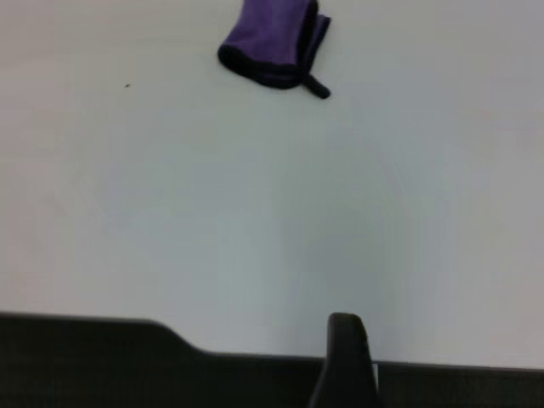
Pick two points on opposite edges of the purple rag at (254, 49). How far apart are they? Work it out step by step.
Actual size ≈ 11.0 cm
Edges: (218, 49), (318, 49)
Size in pixels = 318 - 218 = 100 px
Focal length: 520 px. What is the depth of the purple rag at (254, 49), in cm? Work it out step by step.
Distance = focal length · actual size / size in pixels = 520 · 11.0 / 100 = 57.2 cm
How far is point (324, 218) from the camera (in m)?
0.505
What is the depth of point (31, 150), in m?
0.532
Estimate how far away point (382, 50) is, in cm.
59.0
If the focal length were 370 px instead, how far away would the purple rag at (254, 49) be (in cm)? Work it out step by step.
Distance = focal length · actual size / size in pixels = 370 · 11.0 / 100 = 40.7 cm
